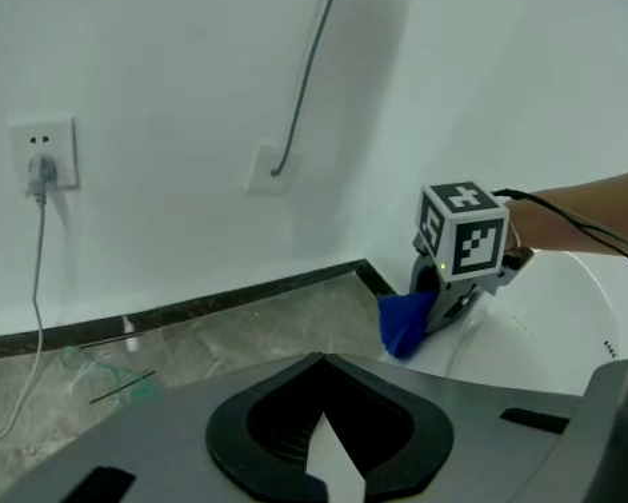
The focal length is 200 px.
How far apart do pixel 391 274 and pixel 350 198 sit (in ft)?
1.465

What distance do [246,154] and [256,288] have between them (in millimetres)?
369

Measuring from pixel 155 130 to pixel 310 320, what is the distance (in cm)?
61.3

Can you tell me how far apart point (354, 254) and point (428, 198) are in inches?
27.16

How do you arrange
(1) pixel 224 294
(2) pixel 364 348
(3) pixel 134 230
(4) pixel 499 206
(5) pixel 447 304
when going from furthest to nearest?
(2) pixel 364 348 → (1) pixel 224 294 → (3) pixel 134 230 → (5) pixel 447 304 → (4) pixel 499 206

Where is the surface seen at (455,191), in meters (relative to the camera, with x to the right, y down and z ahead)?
(0.131, -0.057, 0.161)

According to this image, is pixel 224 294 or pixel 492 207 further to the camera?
pixel 224 294

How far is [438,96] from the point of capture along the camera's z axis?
0.433 m

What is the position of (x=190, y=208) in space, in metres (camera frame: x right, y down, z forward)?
(-0.205, -0.072, 0.301)

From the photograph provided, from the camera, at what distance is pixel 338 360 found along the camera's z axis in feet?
0.308

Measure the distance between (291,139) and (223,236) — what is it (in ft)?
0.739

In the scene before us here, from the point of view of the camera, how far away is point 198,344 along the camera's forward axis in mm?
428

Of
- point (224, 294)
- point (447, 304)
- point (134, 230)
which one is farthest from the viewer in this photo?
point (224, 294)

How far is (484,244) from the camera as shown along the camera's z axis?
0.472 ft

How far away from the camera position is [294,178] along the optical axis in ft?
1.271

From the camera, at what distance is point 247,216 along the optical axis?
0.386 meters

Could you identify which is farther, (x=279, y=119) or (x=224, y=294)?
(x=224, y=294)

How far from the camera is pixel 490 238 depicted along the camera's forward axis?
0.460 ft

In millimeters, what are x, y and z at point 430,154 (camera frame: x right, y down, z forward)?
(426, -362, 642)

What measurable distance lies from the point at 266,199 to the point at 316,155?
13.3 centimetres

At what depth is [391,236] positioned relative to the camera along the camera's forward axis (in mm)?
807

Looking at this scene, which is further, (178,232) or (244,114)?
(178,232)

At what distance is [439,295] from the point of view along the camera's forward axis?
0.717 feet
